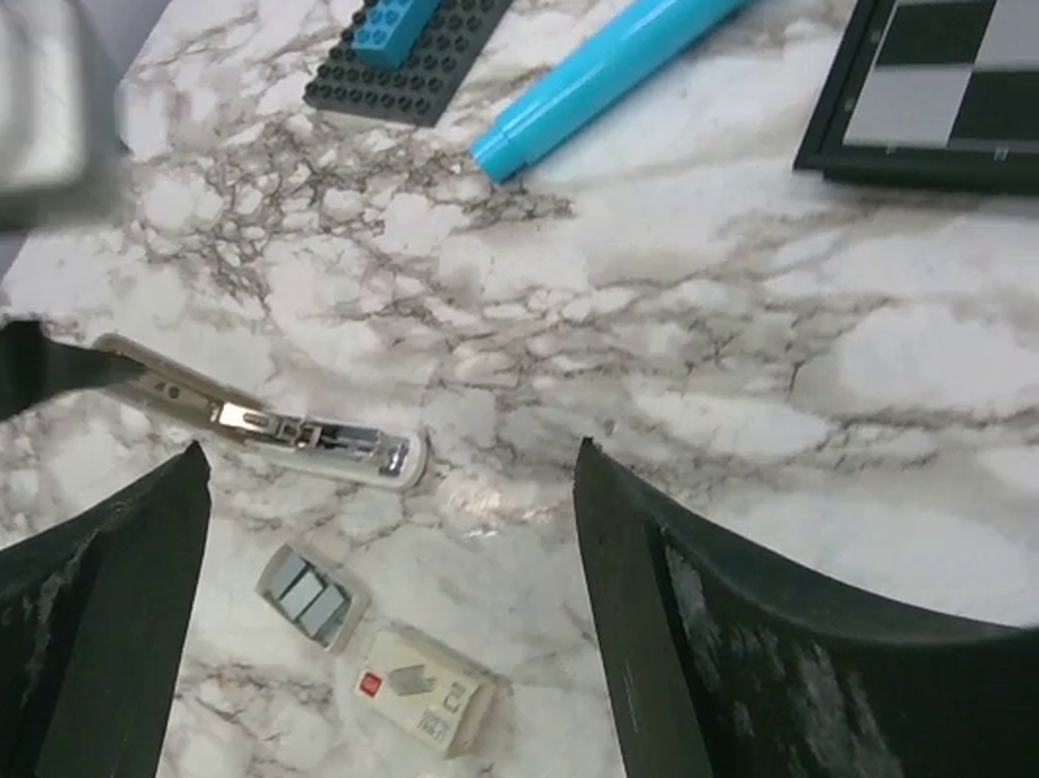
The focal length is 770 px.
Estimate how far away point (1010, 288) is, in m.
0.272
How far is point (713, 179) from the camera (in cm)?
35.4
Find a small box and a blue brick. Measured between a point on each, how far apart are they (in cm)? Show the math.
Small box: pixel (413, 679), depth ≈ 31.3 cm
Blue brick: pixel (388, 35), depth ≈ 48.7 cm
Gap across the image ≈ 34.2 cm
Depth gap = 48.7 - 31.3 = 17.4 cm
Straight-line distance = sqrt(gap across the image^2 + depth gap^2) = sqrt(34.2^2 + 17.4^2) = 38.4 cm
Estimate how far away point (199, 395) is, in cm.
38.5
